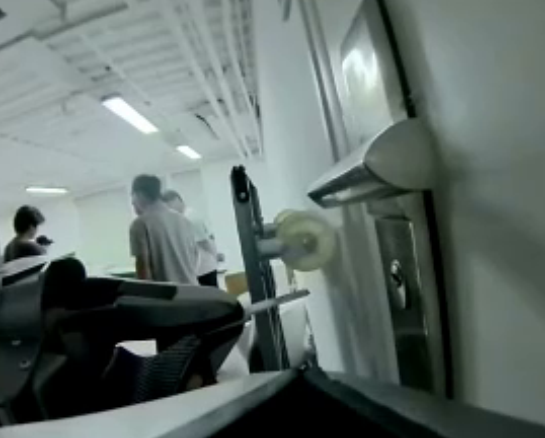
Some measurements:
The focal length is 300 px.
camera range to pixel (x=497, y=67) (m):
0.095
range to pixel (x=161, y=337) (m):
0.172
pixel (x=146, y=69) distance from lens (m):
2.605
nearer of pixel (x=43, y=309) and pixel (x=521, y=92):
pixel (x=521, y=92)
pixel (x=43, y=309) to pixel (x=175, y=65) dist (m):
3.011
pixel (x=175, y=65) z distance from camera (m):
2.654
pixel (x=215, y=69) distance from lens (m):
2.396
